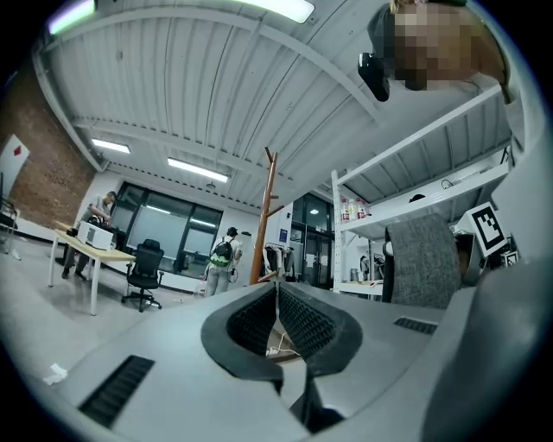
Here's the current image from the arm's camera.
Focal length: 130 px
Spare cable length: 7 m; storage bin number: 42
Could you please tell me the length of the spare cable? 7 m
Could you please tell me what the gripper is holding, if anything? The gripper doesn't appear to be holding anything.
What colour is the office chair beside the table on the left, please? The office chair is black.
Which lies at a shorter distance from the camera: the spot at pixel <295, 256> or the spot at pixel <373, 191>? The spot at pixel <373, 191>
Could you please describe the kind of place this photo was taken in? It was taken indoors, in a workshop or office-like room with a white corrugated ceiling and strip lights.
